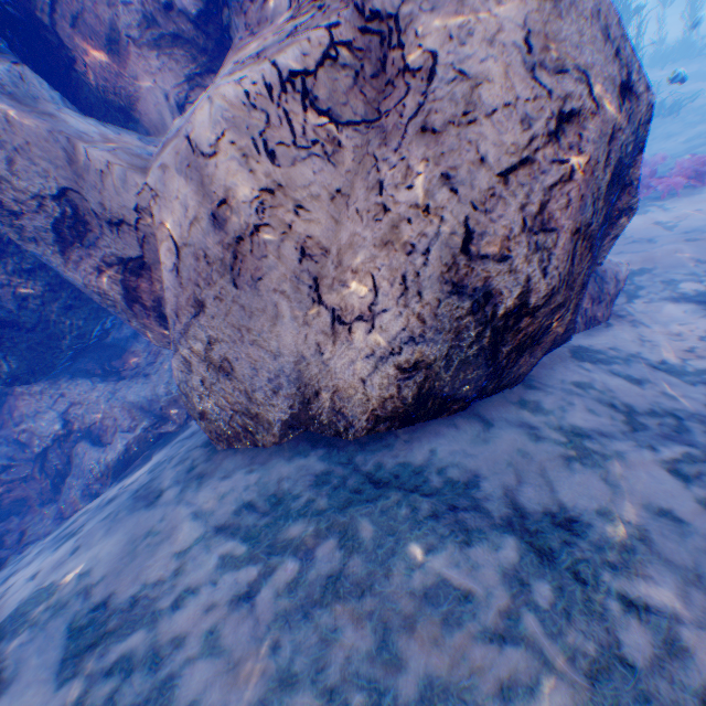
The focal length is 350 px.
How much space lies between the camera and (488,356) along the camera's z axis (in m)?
2.61

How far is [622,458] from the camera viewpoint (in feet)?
8.48

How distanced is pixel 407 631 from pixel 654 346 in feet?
14.2

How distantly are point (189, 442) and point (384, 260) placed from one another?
3.14 m

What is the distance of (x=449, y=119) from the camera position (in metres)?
2.33

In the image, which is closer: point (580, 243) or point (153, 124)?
point (580, 243)

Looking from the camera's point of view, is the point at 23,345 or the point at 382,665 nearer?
the point at 382,665

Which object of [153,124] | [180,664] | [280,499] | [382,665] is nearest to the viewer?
[382,665]

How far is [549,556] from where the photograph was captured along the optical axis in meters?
2.01

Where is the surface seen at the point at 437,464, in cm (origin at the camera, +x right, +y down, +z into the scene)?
(61, 81, 257)

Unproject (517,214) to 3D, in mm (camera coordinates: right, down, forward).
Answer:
(1093, -918, 2340)

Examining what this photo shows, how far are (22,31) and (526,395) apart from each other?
6.20 metres

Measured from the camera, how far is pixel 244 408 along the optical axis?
9.87 ft

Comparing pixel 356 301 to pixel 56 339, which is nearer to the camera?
pixel 356 301

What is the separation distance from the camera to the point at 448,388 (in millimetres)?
2705

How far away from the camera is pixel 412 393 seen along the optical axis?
2.60 metres

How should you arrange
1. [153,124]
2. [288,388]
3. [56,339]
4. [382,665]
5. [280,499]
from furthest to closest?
[56,339] → [153,124] → [288,388] → [280,499] → [382,665]

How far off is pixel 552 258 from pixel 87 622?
3761mm

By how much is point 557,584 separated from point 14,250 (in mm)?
6460

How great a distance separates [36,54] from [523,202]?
5362 mm

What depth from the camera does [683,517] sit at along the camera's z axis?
222cm

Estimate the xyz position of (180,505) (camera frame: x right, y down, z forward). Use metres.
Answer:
(-1.36, 1.20, 2.77)

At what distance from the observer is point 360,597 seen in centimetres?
196
